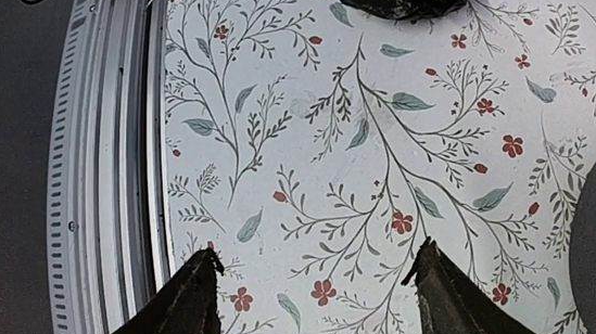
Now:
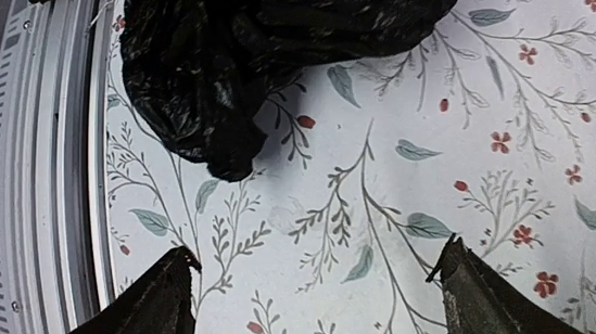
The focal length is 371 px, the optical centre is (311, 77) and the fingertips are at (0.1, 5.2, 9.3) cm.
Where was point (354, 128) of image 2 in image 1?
[349, 40]
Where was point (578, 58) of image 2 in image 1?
out of view
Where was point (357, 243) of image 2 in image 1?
[356, 118]
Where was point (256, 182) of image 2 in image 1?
[280, 84]
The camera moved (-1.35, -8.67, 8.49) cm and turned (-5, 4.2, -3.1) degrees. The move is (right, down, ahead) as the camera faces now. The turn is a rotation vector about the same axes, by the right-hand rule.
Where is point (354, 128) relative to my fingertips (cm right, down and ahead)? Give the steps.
Same point in image 1: (349, 40)
Lens distortion: small
With the camera's turn undone = (349, 40) rotated by (5, -4.2, 3.1) degrees = (325, 9)
Shift in y = 9 − 128 = -119 px
Pixels from centre = 9 − 77 = -68 px
Depth = (focal length × move down − pixels from centre × move ahead) / shift = (371 × (-8.67) − (-68) × 8.49) / (-119) = (-3216.57 − (-577.32)) / (-119) = -2639.25 / (-119) = 22.2 cm
Right of the camera = (x − centre x) × depth / focal length = (354 − 311) × 22.2 / 371 = 2.6 cm
Down from the camera = (y − centre y) × depth / focal length = (128 − 77) × 22.2 / 371 = 3.1 cm
Offset = (right, down, depth) − fingertips = (2.6, 3.1, 22.2) − (0.1, 5.2, 9.3) = (2.5, -2.1, 12.9) cm
Would the fingertips close on that exact spot? no
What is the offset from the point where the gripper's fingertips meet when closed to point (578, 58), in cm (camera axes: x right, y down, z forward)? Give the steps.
Same point in image 1: out of view, so can't triangulate
Depth ≈ 20.5 cm
Right of the camera ≈ 18.0 cm
Down from the camera ≈ -1.3 cm
Offset = (right, down, depth) − fingertips = (18.0, -1.3, 20.5) − (0.1, 5.2, 9.3) = (17.9, -6.5, 11.2) cm
Would the fingertips close on that exact spot? no
